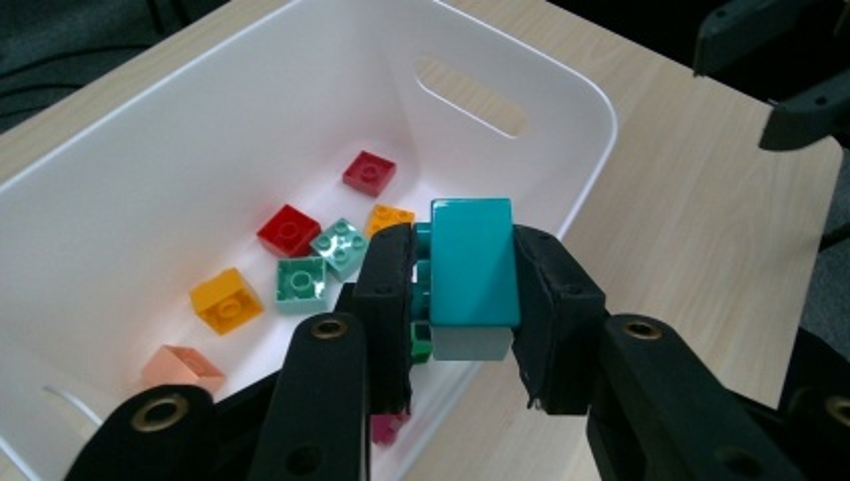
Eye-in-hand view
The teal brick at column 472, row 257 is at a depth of 0.090 m.
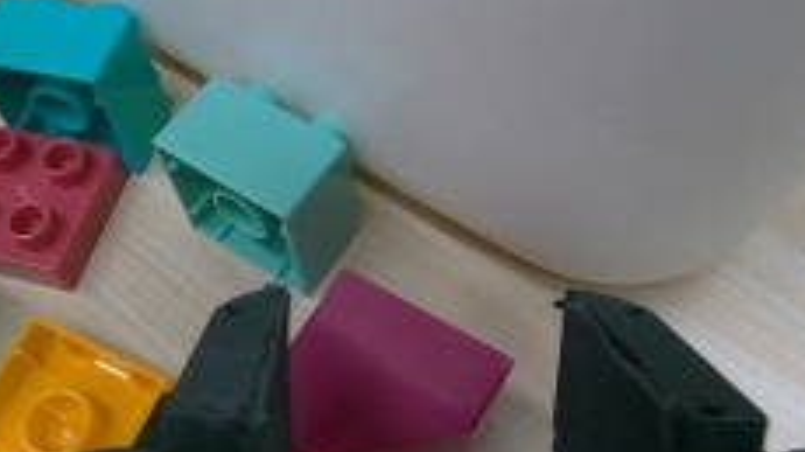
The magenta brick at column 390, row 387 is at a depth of 0.097 m.
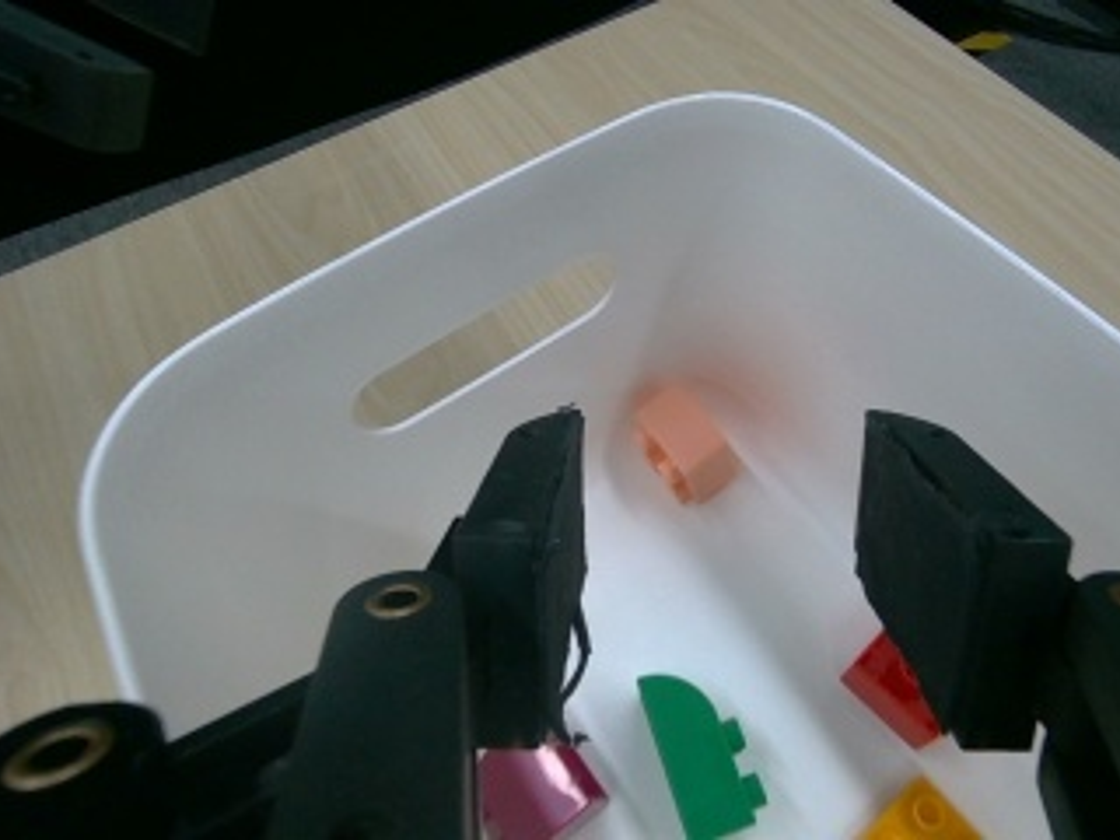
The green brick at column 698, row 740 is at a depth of 0.226 m.
